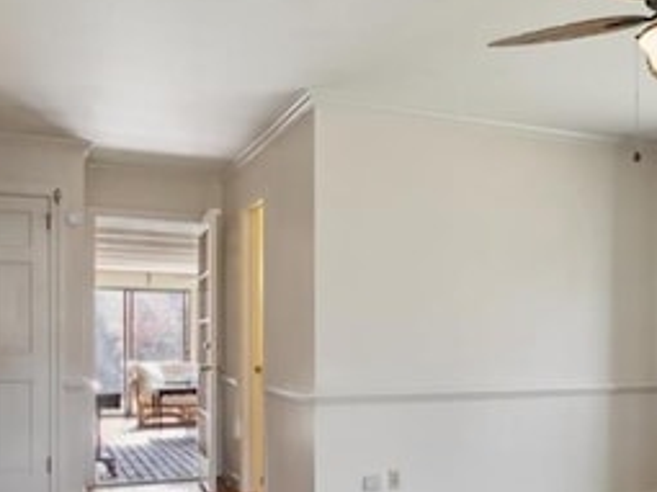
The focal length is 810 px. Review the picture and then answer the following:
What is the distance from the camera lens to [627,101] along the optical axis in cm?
460

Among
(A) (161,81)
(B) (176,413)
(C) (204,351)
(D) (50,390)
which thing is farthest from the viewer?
(B) (176,413)

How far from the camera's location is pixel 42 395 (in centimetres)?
576

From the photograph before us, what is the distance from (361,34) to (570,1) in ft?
3.13

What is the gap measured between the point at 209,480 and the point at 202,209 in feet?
7.12

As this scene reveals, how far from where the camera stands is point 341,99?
4.70 meters

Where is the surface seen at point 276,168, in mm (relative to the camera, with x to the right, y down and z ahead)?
(-300, -476, 5436)

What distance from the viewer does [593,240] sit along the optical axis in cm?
530

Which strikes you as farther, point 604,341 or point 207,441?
point 207,441

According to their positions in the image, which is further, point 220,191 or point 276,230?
point 220,191

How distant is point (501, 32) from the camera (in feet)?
11.9

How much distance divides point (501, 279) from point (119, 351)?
10373 mm

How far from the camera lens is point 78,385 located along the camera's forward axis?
598 centimetres

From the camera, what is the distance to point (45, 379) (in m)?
5.78

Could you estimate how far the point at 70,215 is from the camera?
6.00 m

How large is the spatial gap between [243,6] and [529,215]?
2.40 metres

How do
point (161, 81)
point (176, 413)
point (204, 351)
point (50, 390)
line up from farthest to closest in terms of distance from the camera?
point (176, 413) > point (204, 351) > point (50, 390) > point (161, 81)

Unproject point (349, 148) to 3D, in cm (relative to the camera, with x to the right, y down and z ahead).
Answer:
(14, -54, 476)

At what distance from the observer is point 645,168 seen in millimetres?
5517

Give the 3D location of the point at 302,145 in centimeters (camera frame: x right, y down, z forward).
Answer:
(-12, -57, 491)

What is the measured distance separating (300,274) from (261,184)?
1.13 metres

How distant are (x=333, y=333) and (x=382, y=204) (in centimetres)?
81
